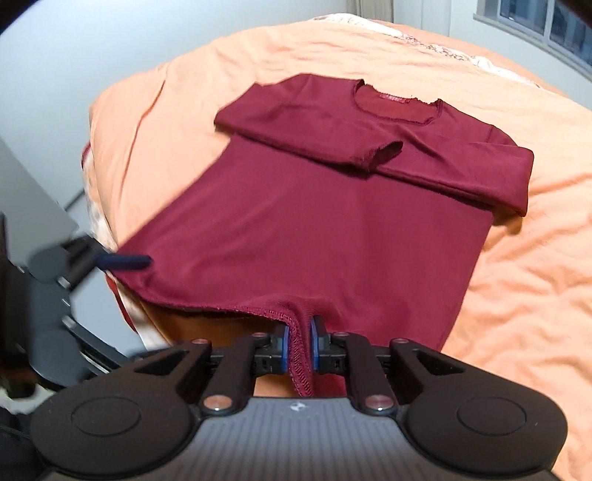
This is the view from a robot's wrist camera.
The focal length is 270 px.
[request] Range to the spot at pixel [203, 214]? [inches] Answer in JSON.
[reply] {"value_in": 13}
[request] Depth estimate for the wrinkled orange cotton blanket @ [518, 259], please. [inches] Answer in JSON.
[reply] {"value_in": 10}
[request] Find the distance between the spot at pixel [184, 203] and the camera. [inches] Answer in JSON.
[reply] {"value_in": 14}
